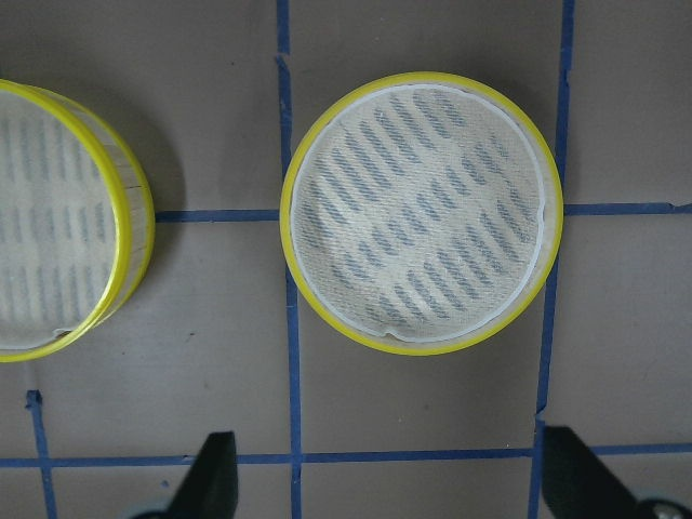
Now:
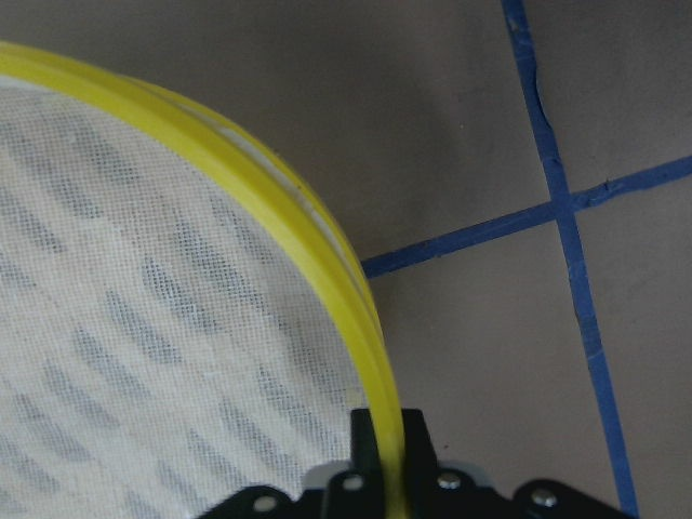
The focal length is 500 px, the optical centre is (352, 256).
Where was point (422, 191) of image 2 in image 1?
[209, 182]
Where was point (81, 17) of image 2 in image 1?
[42, 34]
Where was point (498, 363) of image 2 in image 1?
[233, 293]
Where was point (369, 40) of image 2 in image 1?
[197, 91]
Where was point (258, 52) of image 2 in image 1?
[134, 80]
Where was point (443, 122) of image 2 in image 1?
[229, 147]
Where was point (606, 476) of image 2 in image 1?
[283, 379]
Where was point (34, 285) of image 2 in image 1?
out of view
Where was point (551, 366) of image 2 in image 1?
[264, 304]
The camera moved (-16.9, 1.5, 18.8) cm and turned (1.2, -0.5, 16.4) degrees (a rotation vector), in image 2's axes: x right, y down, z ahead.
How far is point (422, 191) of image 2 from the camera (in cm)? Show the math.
Match in image 1: (209, 182)
Lens distortion: small
With the camera's turn undone = (209, 182) rotated by (-1.2, 0.5, -16.4) degrees = (200, 235)
Shift in x = 200 - 422 = -222 px
Pixels from centre = 200 - 352 = -152 px
Depth = (focal length * move right - pixels from centre * move ahead) / shift = (500 * (-16.9) - (-152) * 18.8) / (-222) = (-8450 - (-2857.6)) / (-222) = -5592.4 / (-222) = 25.2 cm
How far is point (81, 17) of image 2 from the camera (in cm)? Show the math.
Match in image 1: (42, 34)
Lens distortion: small
With the camera's turn undone = (42, 34) rotated by (-1.2, 0.5, -16.4) degrees = (2, 142)
Shift in y = 142 - 17 = 125 px
Pixels from centre = 142 - 256 = -114 px
Depth = (focal length * move down - pixels from centre * move ahead) / shift = (500 * 1.5 - (-114) * 18.8) / 125 = (750 - (-2143.2)) / 125 = 2893.2 / 125 = 23.1 cm
